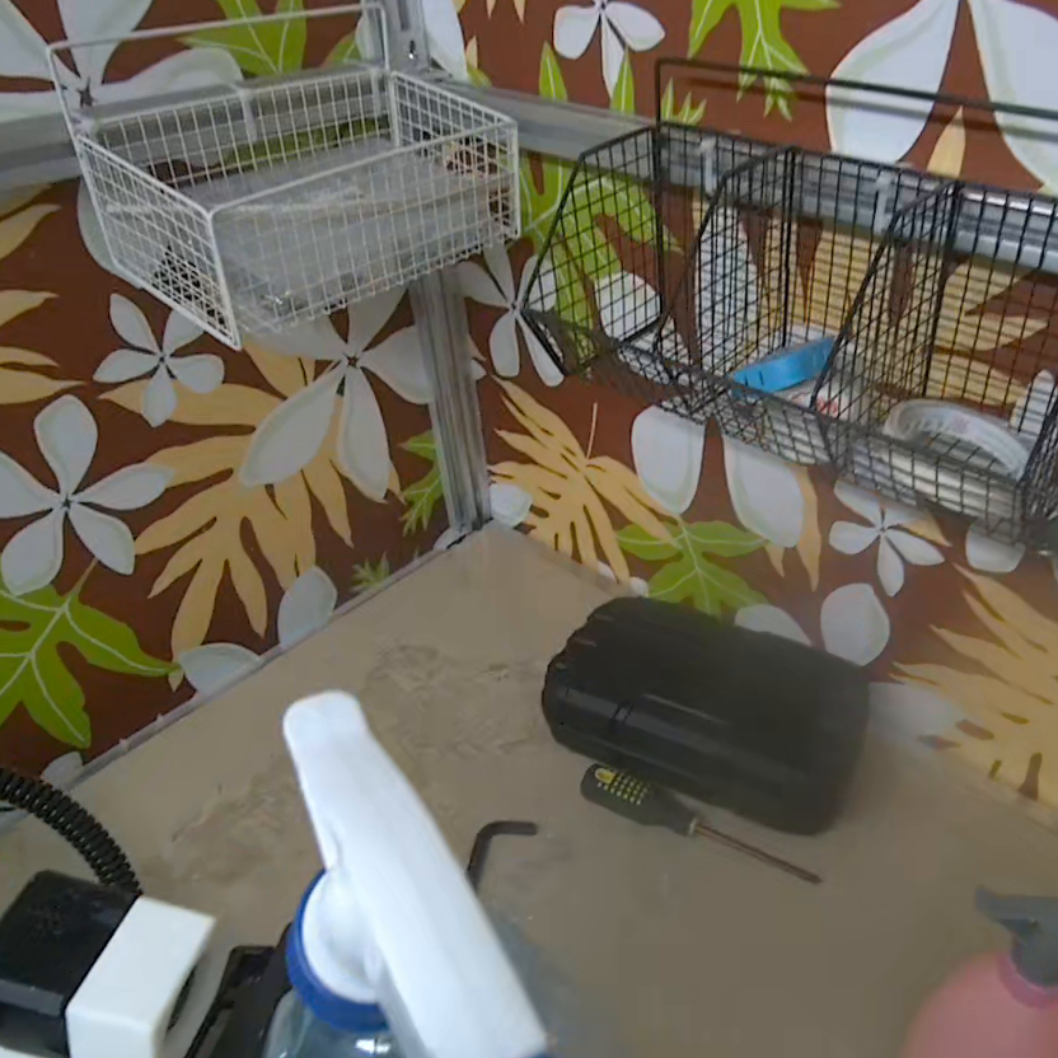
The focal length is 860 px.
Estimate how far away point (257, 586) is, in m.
0.824
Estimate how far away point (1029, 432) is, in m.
0.548
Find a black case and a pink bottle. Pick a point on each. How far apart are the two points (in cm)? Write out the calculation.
Black case: pixel (715, 705), depth ≈ 65.5 cm
Pink bottle: pixel (986, 1039), depth ≈ 43.6 cm
Difference across the image ≈ 19.0 cm
Depth difference = 65.5 − 43.6 = 21.9 cm
Straight-line distance = √(difference across the image² + depth difference²) = √(19.0² + 21.9²) = 29.0 cm
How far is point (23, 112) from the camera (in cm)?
54.4
